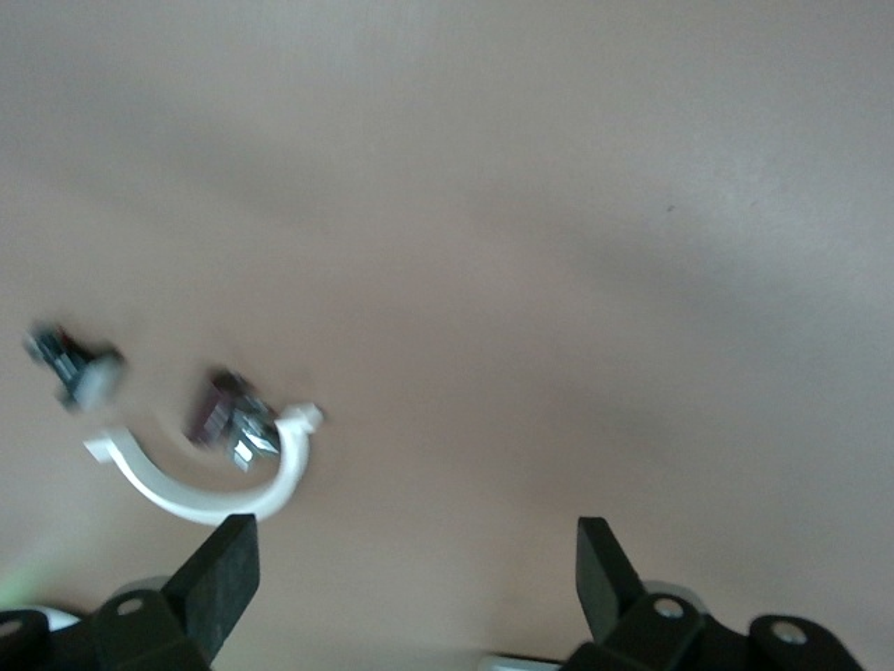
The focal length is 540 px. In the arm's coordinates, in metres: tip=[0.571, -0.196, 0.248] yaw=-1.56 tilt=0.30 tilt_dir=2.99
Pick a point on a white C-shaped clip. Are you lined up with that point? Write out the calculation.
White C-shaped clip: at (116, 446)
Where the gripper would land: (453, 298)
Offset right in the image ~ -0.284 m
Offset up in the image ~ -0.126 m
Image right, in the arm's axes = (cos(yaw), sin(yaw)) = (cos(-1.56), sin(-1.56)) = (0.011, -1.000)
Image up, in the arm's axes = (-sin(yaw), cos(yaw)) = (1.000, 0.011)
Move = offset right * image right + offset up * image up = -0.284 * (0.011, -1.000) + (-0.126) * (1.000, 0.011) = (-0.129, 0.283) m
Target = tip + move = (0.571, -0.196) + (-0.129, 0.283) = (0.442, 0.087) m
Length of the move = sqrt((-0.129)**2 + 0.283**2) = 0.311 m
Lined up (within 0.02 m)? 0.311 >= 0.02, so no
